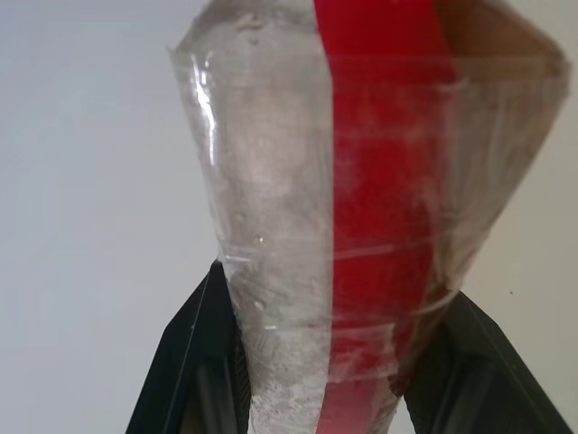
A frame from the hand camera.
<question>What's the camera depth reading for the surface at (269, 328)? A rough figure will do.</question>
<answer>7 cm</answer>
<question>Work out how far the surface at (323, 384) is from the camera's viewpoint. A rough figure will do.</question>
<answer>7 cm</answer>
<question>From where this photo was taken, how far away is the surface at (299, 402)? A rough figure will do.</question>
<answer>7 cm</answer>
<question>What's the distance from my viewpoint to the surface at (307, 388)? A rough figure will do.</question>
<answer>7 cm</answer>
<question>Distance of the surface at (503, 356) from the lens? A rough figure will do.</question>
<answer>7 cm</answer>
